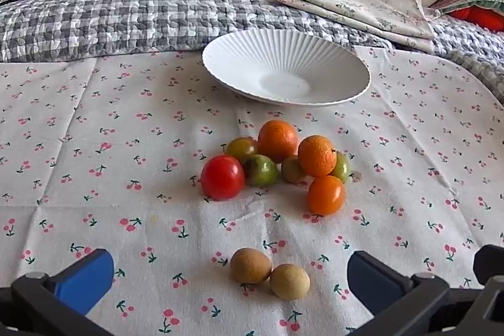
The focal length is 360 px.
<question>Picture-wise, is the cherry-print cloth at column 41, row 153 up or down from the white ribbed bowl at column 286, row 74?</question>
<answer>down</answer>
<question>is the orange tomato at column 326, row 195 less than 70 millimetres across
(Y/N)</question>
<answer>Y</answer>
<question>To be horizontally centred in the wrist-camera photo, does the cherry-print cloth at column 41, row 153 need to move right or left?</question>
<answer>right</answer>
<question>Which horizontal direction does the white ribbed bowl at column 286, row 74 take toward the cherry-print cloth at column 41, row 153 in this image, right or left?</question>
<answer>left</answer>
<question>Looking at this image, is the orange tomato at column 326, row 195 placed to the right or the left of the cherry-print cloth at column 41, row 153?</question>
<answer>right</answer>
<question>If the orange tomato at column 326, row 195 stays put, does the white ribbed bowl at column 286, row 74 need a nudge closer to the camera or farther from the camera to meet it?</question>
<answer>closer</answer>
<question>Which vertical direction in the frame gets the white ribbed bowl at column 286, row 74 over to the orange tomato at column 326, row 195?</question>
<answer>down</answer>
